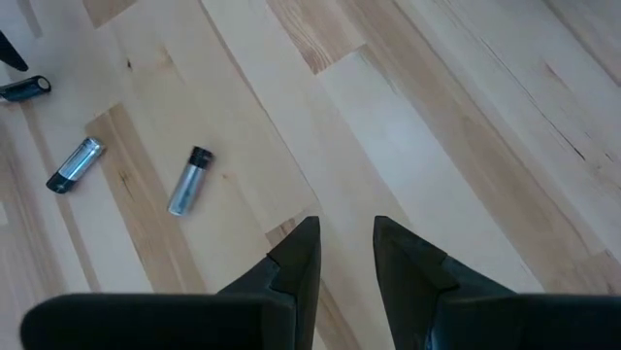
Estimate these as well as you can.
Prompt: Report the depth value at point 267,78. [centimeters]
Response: about 23.5 centimetres

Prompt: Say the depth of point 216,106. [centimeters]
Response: about 23.8 centimetres

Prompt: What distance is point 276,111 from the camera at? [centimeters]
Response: about 23.0 centimetres

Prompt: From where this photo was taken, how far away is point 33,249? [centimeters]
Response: about 24.1 centimetres

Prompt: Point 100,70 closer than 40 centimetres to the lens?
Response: yes

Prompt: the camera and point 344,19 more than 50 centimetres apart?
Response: no

